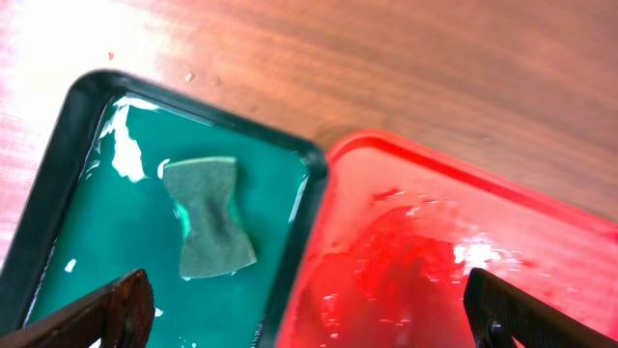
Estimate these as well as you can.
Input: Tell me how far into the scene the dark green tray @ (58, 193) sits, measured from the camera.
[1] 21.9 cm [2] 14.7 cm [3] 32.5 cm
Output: 1
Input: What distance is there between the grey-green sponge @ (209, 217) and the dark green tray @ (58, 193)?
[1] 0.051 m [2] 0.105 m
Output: 2
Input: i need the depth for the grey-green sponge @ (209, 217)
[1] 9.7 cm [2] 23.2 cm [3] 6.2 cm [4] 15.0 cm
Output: 2
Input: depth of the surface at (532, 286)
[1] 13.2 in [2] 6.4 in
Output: 1
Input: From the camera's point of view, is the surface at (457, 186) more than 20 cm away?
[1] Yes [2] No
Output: 1
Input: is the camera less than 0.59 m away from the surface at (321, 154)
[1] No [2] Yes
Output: 2
